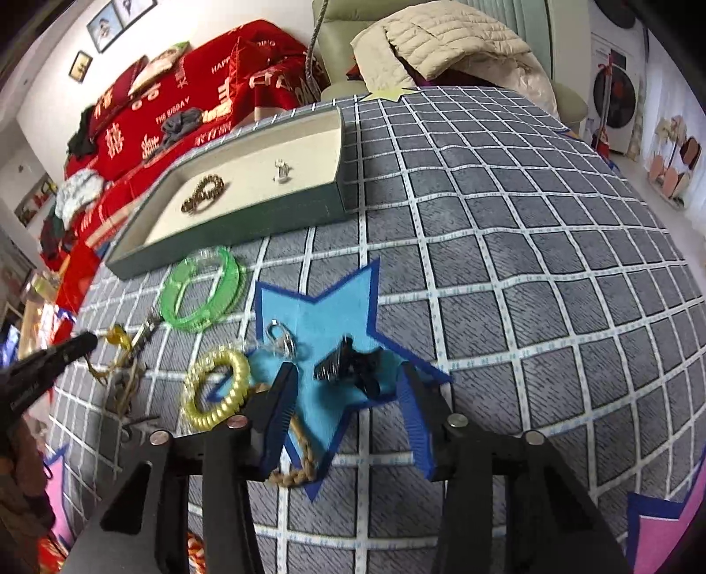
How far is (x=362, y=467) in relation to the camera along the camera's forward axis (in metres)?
0.108

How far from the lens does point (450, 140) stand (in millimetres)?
239

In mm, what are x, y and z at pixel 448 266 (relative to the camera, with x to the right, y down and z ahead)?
(62, -21, 155)

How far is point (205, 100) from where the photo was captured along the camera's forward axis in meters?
1.114

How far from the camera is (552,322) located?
11.7 cm

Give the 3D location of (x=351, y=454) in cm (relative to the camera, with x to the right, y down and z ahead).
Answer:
(0.3, 7.1, 11.2)

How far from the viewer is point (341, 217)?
0.641ft

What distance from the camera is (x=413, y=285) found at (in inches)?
6.06

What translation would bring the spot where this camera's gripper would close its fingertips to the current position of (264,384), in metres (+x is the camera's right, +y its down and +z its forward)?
(-0.045, 0.009, 0.009)

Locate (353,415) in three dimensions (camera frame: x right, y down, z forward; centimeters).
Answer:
(0.4, 5.5, 12.3)

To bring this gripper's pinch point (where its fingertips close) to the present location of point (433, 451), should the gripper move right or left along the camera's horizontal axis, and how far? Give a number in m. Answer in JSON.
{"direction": "right", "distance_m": 0.023}

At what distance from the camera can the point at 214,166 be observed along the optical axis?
344mm

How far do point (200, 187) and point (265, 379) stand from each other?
259 millimetres

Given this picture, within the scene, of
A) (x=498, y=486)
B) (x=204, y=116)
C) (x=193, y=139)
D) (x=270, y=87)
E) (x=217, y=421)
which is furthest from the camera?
(x=204, y=116)

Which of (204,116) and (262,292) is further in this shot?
(204,116)

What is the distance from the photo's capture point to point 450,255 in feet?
0.527

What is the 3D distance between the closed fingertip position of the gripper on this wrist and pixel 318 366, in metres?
0.015

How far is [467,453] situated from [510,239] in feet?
0.482

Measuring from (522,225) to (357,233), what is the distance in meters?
0.122

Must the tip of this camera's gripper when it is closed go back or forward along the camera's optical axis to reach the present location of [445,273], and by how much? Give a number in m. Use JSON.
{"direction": "forward", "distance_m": 0.023}

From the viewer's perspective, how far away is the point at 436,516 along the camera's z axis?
86 millimetres

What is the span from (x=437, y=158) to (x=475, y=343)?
184mm

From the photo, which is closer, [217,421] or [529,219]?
[217,421]

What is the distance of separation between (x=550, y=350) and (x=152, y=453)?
0.172 metres

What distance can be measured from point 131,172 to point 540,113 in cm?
189.9

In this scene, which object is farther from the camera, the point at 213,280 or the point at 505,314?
the point at 213,280

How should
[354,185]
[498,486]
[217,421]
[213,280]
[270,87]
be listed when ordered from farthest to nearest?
[270,87] > [354,185] > [213,280] > [217,421] > [498,486]
